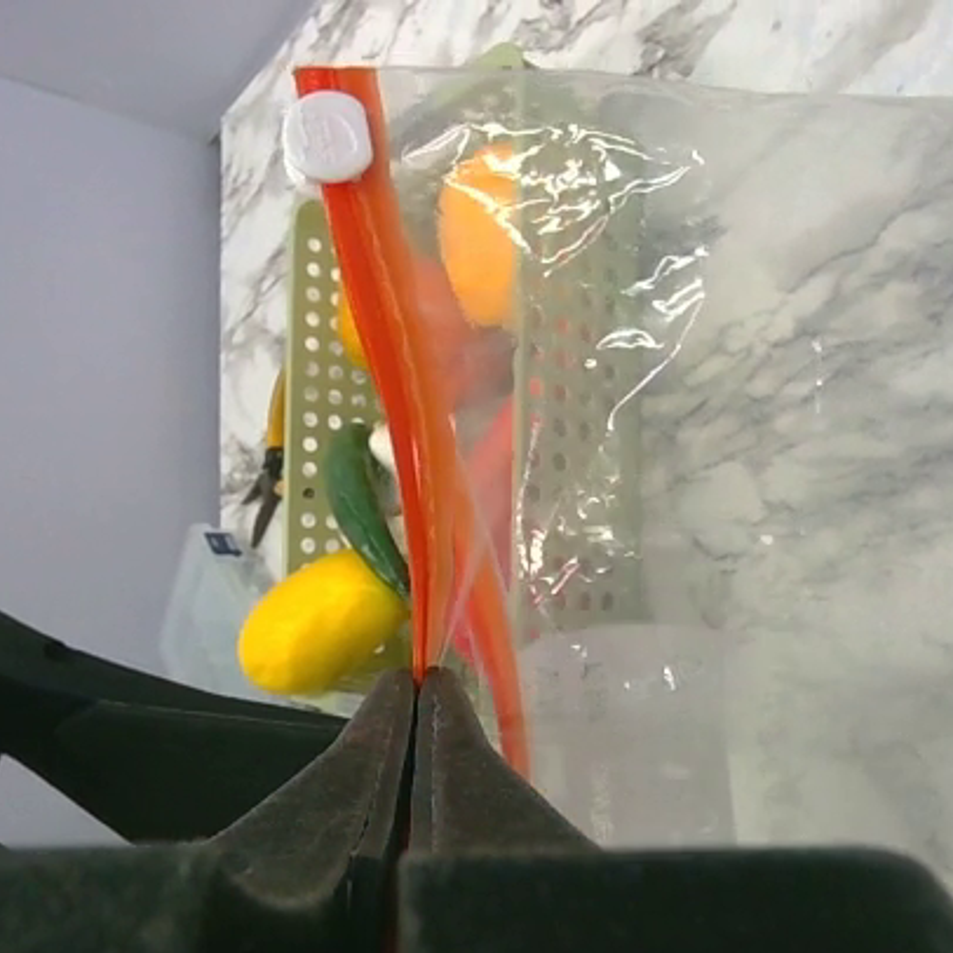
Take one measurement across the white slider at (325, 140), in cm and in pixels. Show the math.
Real size ≈ 1.3 cm
Edges: (317, 93), (333, 183)
Apparent size = √((333 - 317)² + (183 - 93)²) = 91 px
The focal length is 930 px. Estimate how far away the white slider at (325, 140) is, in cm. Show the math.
Depth = focal length · real size / apparent size = 930 · 1.3 / 91 = 13.3 cm
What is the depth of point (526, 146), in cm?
40.2
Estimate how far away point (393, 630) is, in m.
0.46
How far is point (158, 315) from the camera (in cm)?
86.6
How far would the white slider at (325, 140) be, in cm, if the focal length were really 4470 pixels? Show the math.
Depth = focal length · real size / apparent size = 4470 · 1.3 / 91 = 63.9 cm
